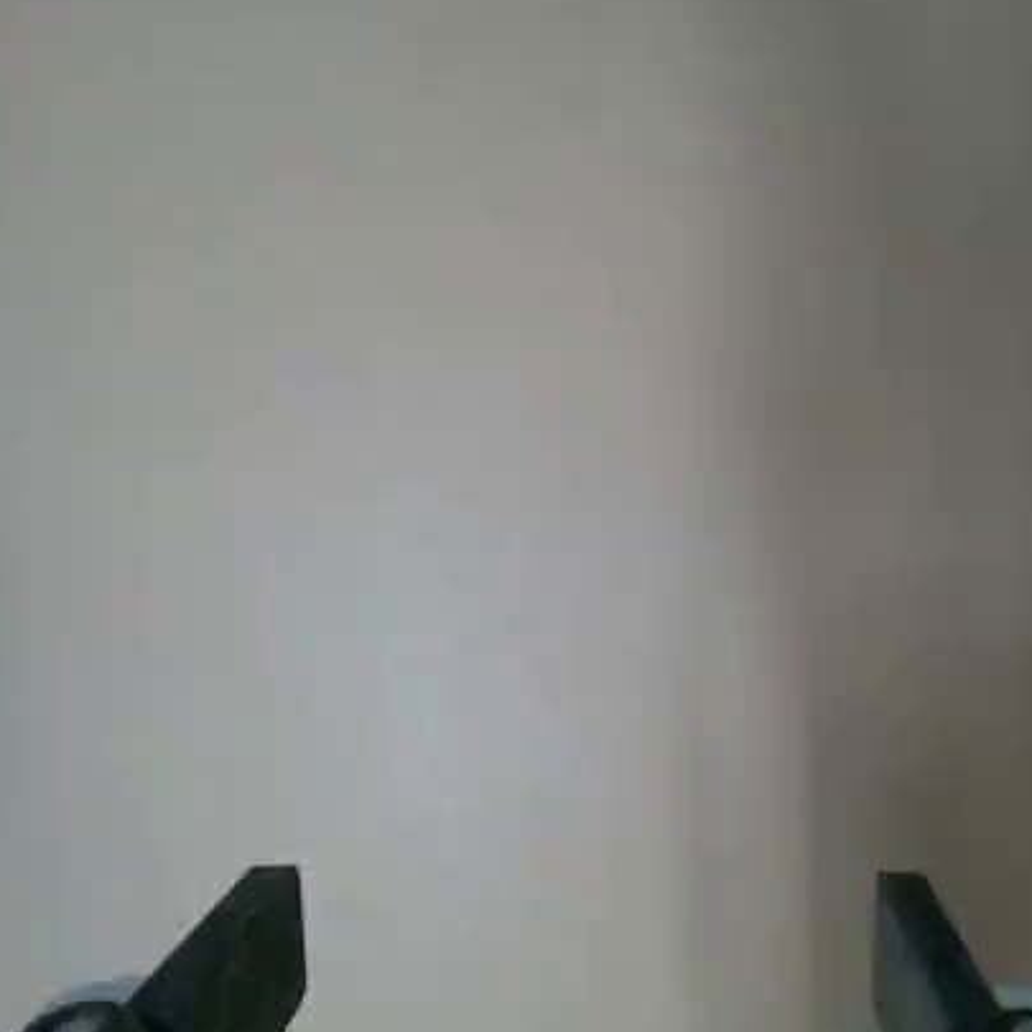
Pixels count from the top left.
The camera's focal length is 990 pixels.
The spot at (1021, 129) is 0 mm above the work surface.
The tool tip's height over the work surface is 427 mm.
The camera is 573 mm above the work surface.
